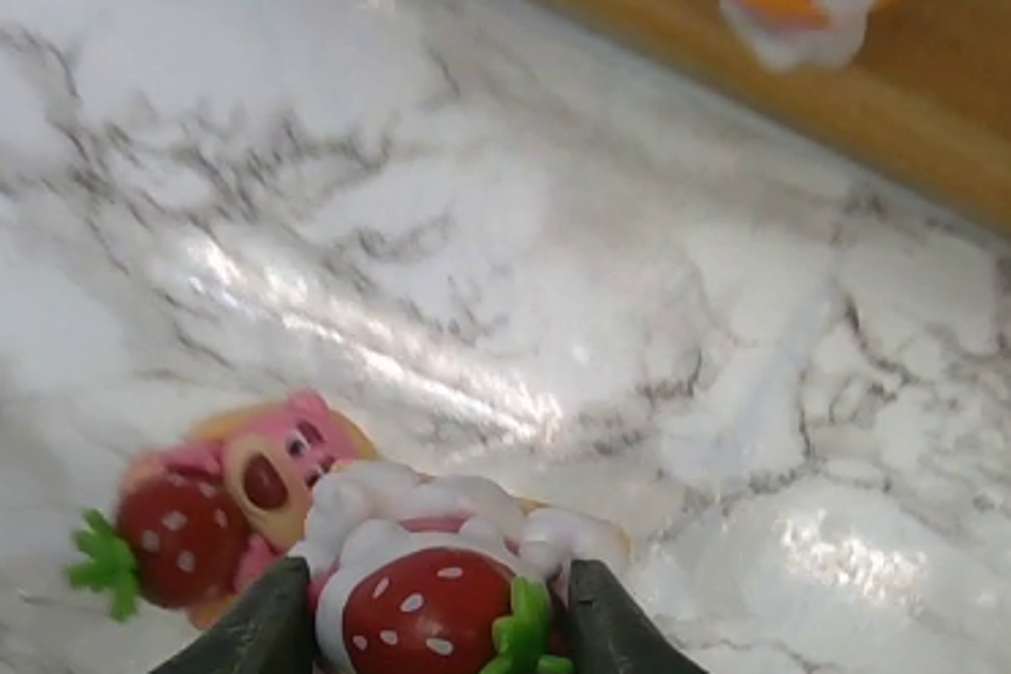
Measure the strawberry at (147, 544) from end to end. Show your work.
Physical size: about 3.5 cm
Edge pixels: (84, 555), (245, 529)
Size in the image = sqrt((245 - 84)^2 + (555 - 529)^2) = 163 px
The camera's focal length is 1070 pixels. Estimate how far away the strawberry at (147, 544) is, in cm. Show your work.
Depth = focal length * physical size / size in the image = 1070 * 3.5 / 163 = 23.0 cm
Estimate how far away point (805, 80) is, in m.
0.272
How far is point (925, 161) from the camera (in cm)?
26.7
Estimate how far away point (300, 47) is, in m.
0.295
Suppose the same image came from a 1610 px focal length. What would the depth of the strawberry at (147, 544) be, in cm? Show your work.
Depth = focal length * physical size / size in the image = 1610 * 3.5 / 163 = 34.6 cm
